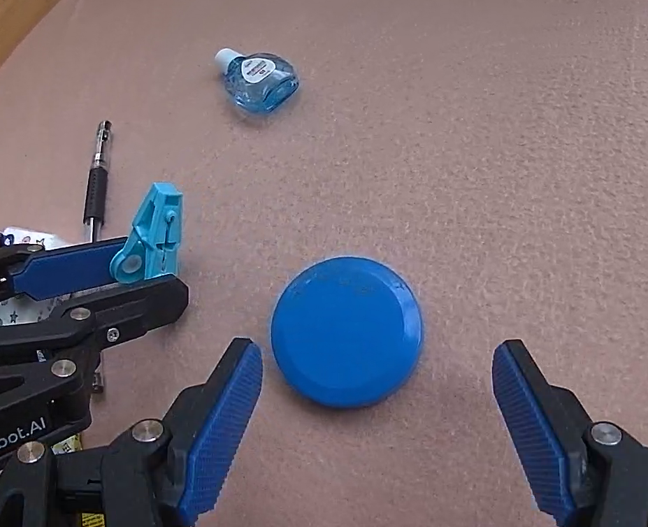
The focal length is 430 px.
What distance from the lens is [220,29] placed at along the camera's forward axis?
0.231m

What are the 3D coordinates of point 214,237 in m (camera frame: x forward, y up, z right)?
(0.174, 0.010, -0.045)

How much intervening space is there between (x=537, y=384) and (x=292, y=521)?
0.309 ft

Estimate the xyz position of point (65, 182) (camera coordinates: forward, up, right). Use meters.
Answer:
(0.217, 0.044, -0.154)

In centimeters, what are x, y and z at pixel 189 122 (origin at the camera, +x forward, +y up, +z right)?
(20.5, 7.0, -7.0)

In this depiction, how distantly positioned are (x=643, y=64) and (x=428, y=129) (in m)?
0.122

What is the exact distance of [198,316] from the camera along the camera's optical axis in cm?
16.4

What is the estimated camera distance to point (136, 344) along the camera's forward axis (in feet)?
0.546

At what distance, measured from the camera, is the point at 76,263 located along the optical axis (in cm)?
14.7

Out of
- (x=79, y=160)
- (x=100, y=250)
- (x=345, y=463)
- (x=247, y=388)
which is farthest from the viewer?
(x=79, y=160)

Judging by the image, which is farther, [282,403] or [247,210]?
[247,210]

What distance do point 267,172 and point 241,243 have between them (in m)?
0.033

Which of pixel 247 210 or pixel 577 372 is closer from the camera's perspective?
pixel 577 372

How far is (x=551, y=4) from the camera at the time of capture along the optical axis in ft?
0.584

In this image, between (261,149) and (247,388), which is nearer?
(247,388)

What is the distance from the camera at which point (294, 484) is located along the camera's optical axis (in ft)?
0.433

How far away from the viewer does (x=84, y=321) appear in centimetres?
11.1

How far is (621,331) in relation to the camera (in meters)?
0.120

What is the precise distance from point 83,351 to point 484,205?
0.141 m

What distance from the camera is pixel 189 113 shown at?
207mm

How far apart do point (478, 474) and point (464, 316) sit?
0.175 ft

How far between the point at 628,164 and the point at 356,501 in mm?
163

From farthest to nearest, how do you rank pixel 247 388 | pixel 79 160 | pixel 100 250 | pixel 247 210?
pixel 79 160
pixel 247 210
pixel 100 250
pixel 247 388
